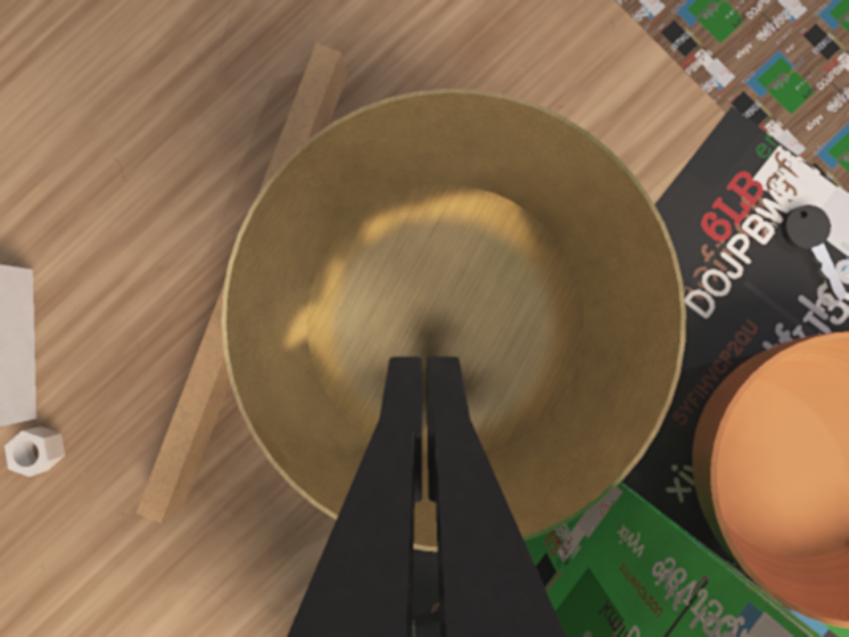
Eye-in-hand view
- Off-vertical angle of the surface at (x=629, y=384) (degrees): 4
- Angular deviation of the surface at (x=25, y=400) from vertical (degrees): 0
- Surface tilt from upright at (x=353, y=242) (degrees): 90
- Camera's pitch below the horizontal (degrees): 88
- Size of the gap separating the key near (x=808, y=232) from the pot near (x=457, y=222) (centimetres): 10.5
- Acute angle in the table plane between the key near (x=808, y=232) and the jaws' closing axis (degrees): 58
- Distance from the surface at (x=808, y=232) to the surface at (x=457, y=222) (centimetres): 17.1
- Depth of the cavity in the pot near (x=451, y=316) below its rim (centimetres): 7.2
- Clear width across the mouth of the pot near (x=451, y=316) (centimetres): 14.1
